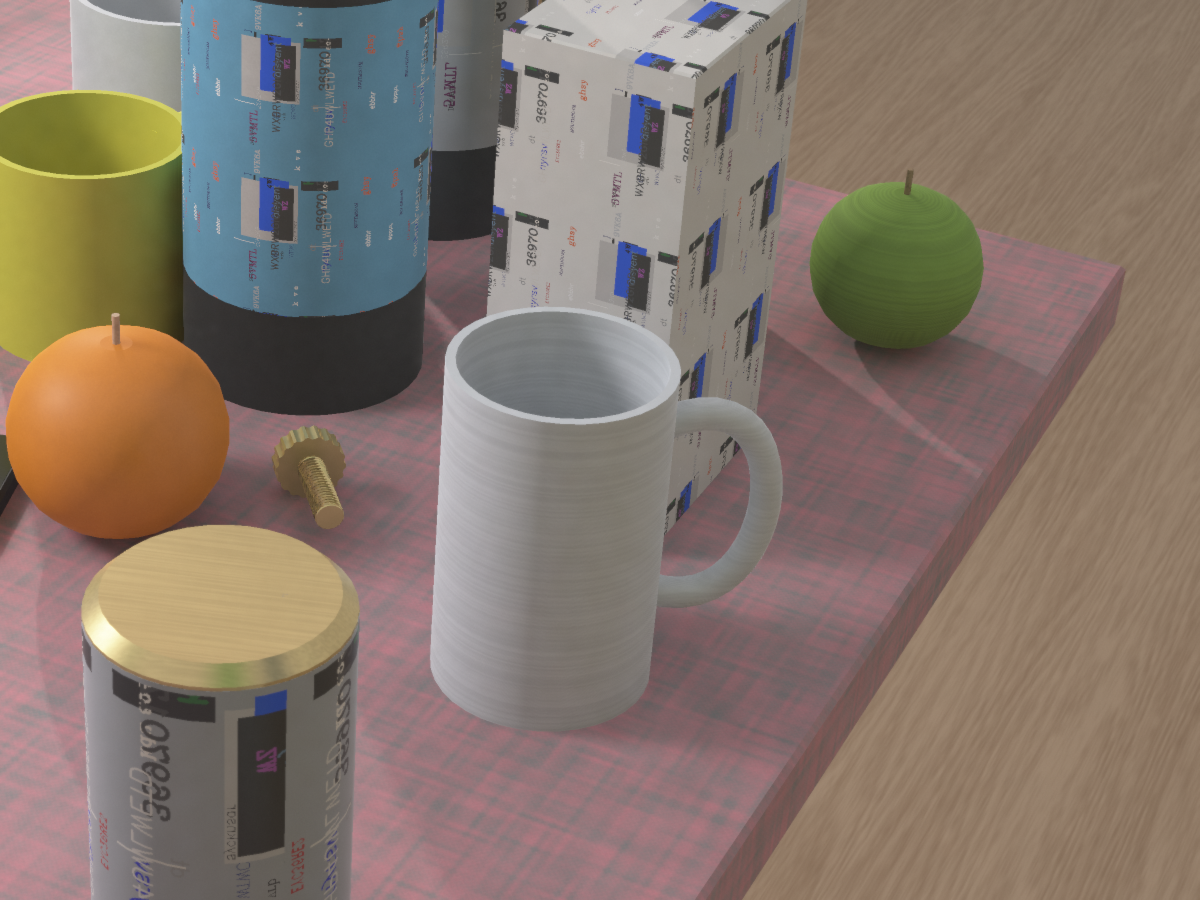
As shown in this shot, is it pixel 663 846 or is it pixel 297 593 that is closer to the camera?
pixel 297 593

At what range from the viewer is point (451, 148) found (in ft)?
3.39

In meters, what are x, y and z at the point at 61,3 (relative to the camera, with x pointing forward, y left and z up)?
(1.235, 0.255, 0.211)

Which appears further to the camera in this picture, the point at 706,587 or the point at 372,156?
the point at 372,156

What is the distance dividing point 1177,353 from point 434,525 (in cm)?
217.5

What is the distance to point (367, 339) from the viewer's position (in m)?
0.92

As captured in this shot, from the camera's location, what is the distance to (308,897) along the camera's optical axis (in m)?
0.64

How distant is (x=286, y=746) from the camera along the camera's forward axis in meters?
0.61

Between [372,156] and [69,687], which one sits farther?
[372,156]

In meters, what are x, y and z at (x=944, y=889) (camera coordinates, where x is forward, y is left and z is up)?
(2.117, -0.280, -0.357)

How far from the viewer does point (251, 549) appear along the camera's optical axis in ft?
2.10

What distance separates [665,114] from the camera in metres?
0.79

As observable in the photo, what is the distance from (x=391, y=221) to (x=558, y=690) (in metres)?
0.21

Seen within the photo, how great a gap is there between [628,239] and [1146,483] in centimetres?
195.1

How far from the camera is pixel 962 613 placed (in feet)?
8.06

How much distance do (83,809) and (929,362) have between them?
400 mm

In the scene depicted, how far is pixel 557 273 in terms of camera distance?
32.83 inches

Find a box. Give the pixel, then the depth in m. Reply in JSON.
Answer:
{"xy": [651, 183], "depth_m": 0.803}
